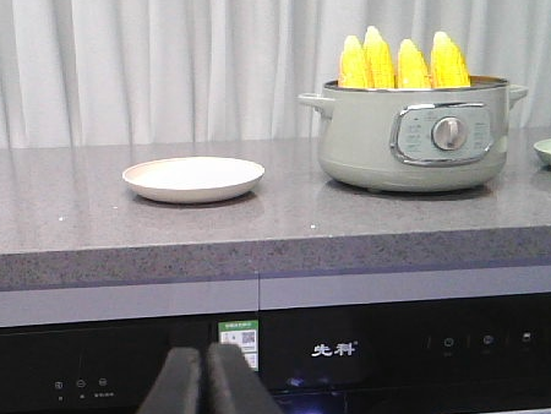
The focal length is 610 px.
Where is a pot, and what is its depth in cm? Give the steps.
Location: (418, 140)
Edges: (413, 89), (416, 191)
Apparent size = sqrt((416 - 413)^2 + (191 - 89)^2) = 102 px
Real size: about 12.4 cm
Distance = focal length * real size / apparent size = 610 * 12.4 / 102 = 74.2 cm
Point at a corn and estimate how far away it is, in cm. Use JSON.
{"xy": [448, 64], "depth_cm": 86.1}
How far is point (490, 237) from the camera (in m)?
0.664
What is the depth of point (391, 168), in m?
0.756
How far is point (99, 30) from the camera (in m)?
1.174
